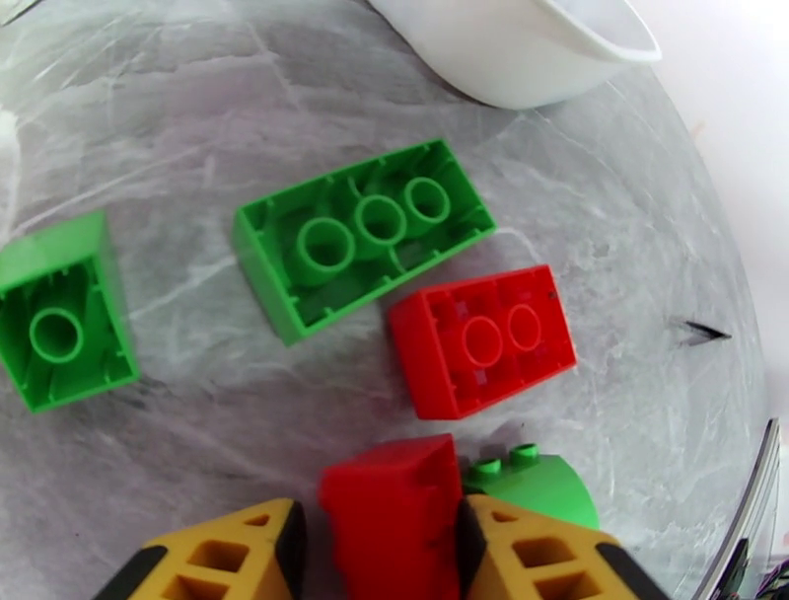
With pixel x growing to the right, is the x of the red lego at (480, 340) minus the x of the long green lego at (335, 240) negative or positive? positive
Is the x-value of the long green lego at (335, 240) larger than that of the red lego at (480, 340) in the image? no
